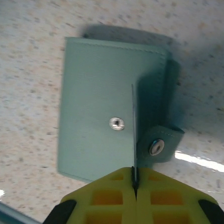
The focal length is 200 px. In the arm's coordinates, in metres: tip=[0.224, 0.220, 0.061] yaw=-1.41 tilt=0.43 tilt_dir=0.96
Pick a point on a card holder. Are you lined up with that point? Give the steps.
Card holder: at (108, 115)
Going straight down, the gripper lands at: (152, 153)
Error right in the image ≈ -0.031 m
Error up in the image ≈ 0.022 m
Image right, in the arm's axes = (cos(yaw), sin(yaw)) = (cos(-1.41), sin(-1.41)) = (0.160, -0.987)
Image up, in the arm's axes = (-sin(yaw), cos(yaw)) = (0.987, 0.160)
Move = error right · image right + error up · image up = -0.031 · (0.160, -0.987) + 0.022 · (0.987, 0.160) = (0.017, 0.034) m
New position = tip + move = (0.224, 0.220) + (0.017, 0.034) = (0.241, 0.254) m
Distance to move = √(0.017² + 0.034²) = 0.038 m
Lined up (within 0.02 m)? 0.038 ≥ 0.02, so no
